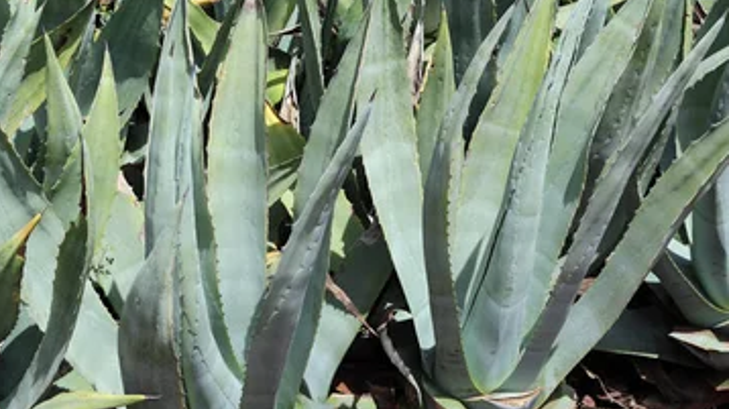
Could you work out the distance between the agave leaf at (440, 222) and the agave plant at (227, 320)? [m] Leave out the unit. 0.37
